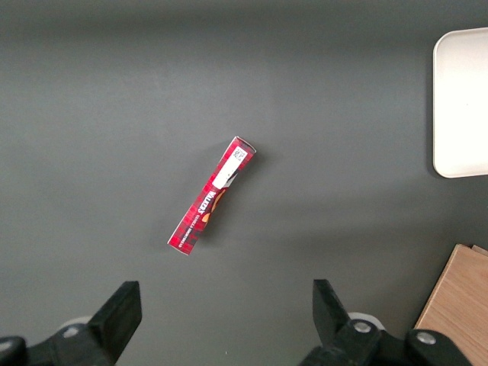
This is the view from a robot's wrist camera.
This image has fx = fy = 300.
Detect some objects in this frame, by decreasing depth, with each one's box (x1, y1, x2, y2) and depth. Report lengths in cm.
1. white plastic tray: [433, 28, 488, 178], 52.7 cm
2. red snack box: [168, 136, 256, 255], 47.2 cm

